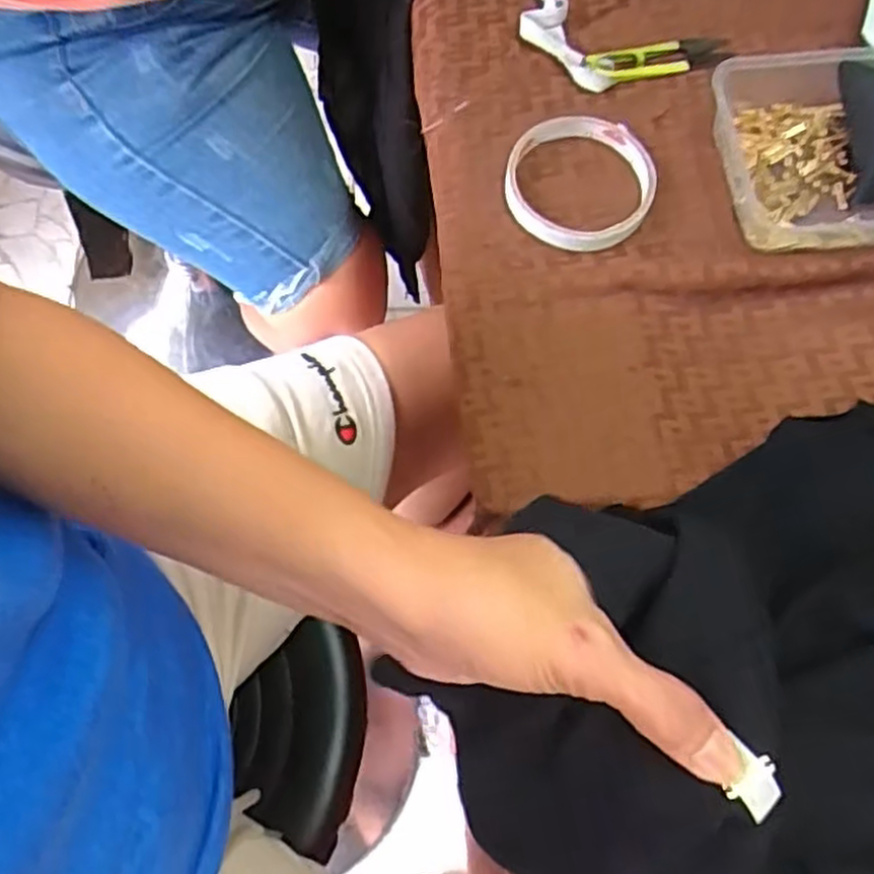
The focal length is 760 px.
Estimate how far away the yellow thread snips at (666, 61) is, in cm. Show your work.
Edge pixels: (584, 67), (726, 43)
True span ≈ 9.0 cm
Span in pixels = √((726 − 584)² + (67 − 43)²) = 144 px
Depth = focal length × true span / span in pixels = 760 × 9.0 / 144 = 47.5 cm
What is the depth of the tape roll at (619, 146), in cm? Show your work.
Edge pixels: (503, 184), (657, 184)
True span ≈ 8.8 cm
Span in pixels = 657 − 503 = 154 px
Depth = focal length × true span / span in pixels = 760 × 8.8 / 154 = 43.4 cm
